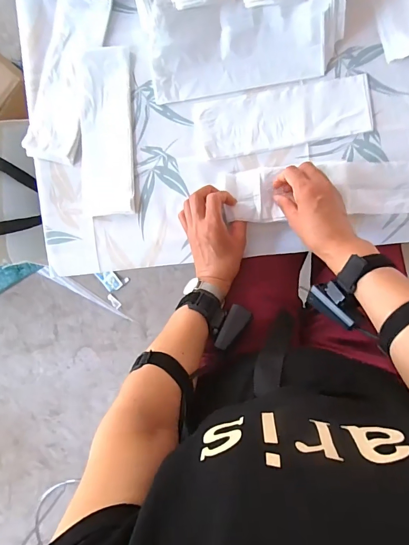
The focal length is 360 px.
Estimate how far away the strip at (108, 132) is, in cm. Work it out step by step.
Opposite edges: (106, 46), (109, 215)
Actual size ≈ 26.8 cm
Size in pixels = √((109 − 106)² + (215 − 46)²) = 169 px
Distance = focal length × actual size ÷ size in pixels = 360 × 26.8 ÷ 169 = 57.1 cm
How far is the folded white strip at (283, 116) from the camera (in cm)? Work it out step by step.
Opposite edges: (195, 134), (371, 99)
Actual size ≈ 26.8 cm
Size in pixels = √((371 − 195)² + (134 − 99)²) = 179 px
Distance = focal length × actual size ÷ size in pixels = 360 × 26.8 ÷ 179 = 53.9 cm
